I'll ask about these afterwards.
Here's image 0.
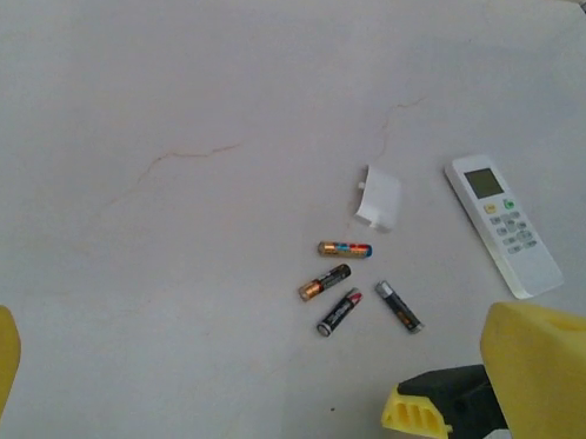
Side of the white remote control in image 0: right.
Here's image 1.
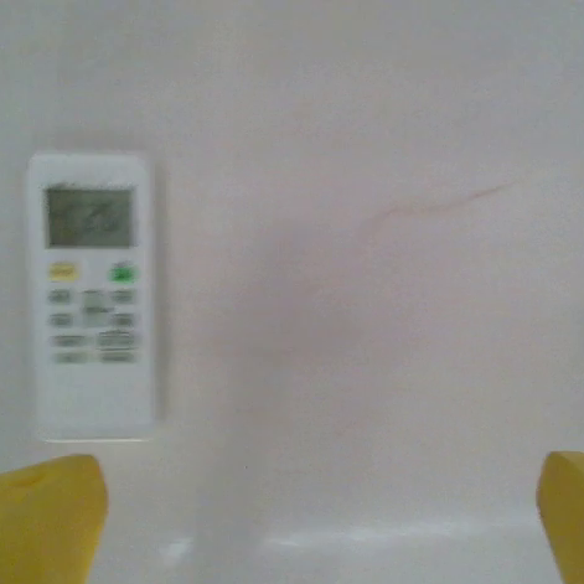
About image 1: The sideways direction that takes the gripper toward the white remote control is left.
